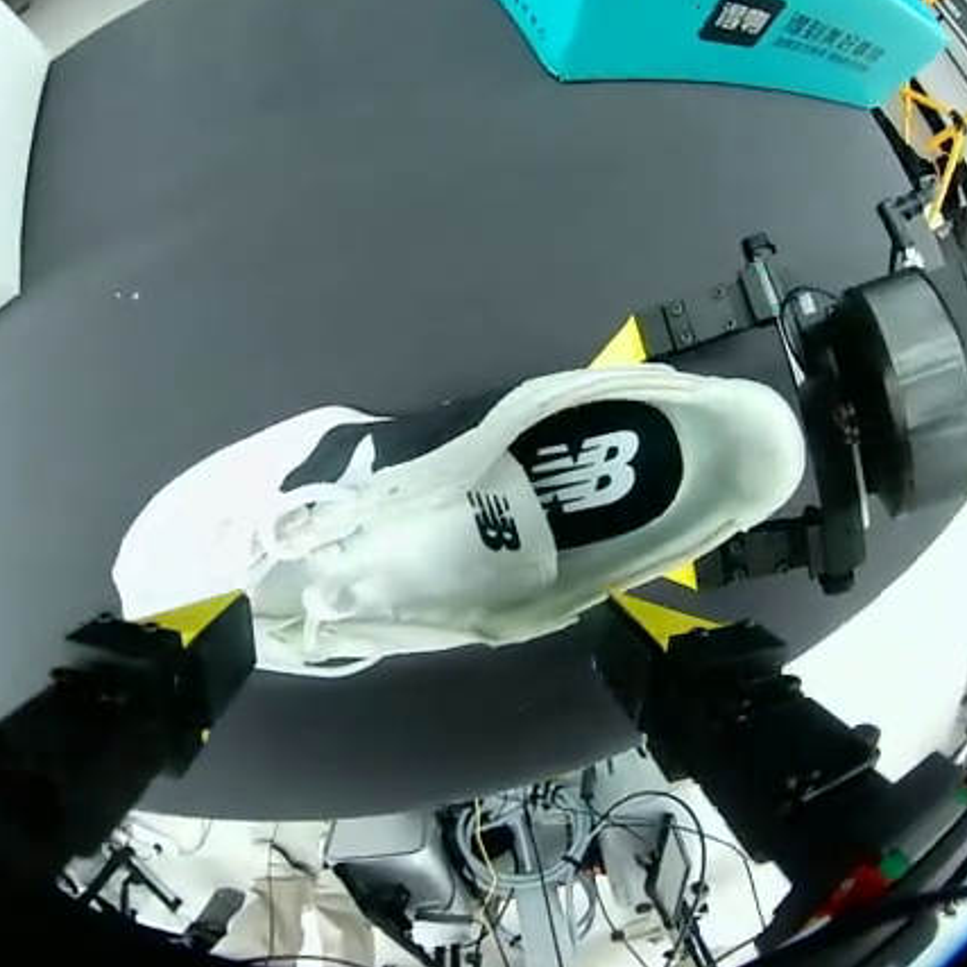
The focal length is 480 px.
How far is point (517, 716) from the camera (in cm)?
22.5
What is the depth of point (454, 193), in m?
0.24
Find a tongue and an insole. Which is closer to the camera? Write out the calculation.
Tongue: pixel (478, 551), depth ≈ 14.9 cm
Insole: pixel (603, 460), depth ≈ 19.1 cm
Comparison: 14.9 < 19.1
Closer: tongue
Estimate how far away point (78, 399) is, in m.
0.24
